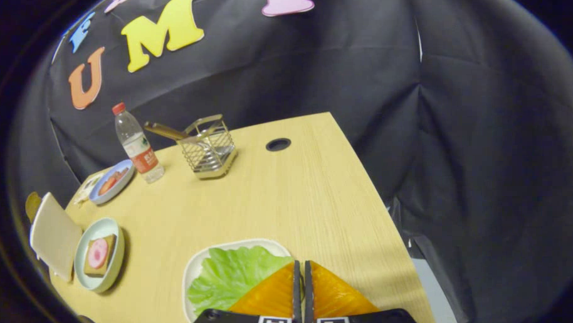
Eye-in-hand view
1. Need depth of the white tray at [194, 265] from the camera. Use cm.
20
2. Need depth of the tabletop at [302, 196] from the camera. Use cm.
29
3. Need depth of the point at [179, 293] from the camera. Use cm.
17
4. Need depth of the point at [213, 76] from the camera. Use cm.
61
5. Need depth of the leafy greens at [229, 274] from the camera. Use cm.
18
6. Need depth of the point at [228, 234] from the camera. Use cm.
25
